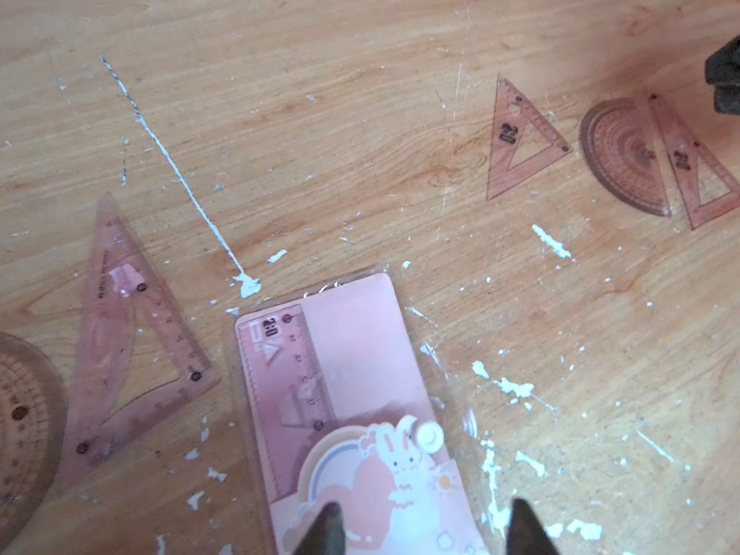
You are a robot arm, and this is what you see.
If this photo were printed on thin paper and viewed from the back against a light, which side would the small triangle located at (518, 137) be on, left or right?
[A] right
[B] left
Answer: B
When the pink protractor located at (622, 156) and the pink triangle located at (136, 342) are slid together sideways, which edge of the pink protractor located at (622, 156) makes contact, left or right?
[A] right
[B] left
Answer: B
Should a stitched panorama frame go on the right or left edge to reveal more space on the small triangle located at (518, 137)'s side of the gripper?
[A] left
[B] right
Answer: B
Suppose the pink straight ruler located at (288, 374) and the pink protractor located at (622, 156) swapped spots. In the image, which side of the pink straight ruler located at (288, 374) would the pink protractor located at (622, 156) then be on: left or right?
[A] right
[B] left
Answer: B
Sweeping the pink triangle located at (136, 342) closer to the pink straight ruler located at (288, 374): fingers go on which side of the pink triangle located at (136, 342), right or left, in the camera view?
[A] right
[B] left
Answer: B
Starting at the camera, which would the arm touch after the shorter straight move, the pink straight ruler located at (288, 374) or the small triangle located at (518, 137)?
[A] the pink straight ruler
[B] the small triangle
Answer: A
